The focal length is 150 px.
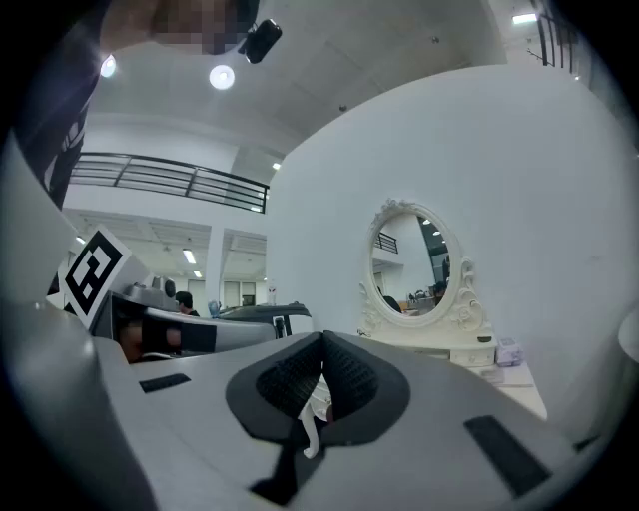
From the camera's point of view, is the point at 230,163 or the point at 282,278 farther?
the point at 230,163

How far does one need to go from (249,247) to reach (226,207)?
45.54 inches

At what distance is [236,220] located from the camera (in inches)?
98.43

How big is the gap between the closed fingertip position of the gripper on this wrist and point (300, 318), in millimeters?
1004

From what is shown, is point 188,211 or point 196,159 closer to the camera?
point 188,211

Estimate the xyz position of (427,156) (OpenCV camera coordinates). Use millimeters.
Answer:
(591, -585, 660)

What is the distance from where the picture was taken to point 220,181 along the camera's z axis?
8.349 ft

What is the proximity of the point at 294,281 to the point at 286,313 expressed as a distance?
2.398 ft

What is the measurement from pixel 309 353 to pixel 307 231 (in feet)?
5.067

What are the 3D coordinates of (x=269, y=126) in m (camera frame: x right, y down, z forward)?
(-1.552, -3.780, 3.343)

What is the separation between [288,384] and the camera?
64mm

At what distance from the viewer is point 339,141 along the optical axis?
129.3cm

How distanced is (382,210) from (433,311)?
0.623 m

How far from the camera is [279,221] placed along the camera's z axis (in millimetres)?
2289

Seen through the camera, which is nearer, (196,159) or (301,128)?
(196,159)

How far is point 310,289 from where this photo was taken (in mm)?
1434

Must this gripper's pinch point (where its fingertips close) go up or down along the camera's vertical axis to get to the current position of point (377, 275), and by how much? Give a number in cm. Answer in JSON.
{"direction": "down", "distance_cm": 5.3}

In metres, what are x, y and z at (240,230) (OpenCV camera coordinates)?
(-1.507, -0.523, 2.500)

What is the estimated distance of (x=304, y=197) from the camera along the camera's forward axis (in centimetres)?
172.8

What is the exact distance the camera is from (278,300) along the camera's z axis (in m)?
2.009

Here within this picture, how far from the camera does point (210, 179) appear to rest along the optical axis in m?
2.393

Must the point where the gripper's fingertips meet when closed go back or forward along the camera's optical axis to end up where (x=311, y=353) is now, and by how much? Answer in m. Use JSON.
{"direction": "back", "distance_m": 0.020}

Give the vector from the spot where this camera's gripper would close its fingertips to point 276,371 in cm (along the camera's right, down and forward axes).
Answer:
(-1.5, -0.1, -4.8)

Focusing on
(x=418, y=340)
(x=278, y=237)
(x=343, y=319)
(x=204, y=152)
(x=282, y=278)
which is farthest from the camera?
(x=204, y=152)

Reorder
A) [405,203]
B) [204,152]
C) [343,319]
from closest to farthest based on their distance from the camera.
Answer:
1. [405,203]
2. [343,319]
3. [204,152]

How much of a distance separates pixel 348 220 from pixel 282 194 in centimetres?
171.7

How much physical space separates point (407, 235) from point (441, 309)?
43.2 cm
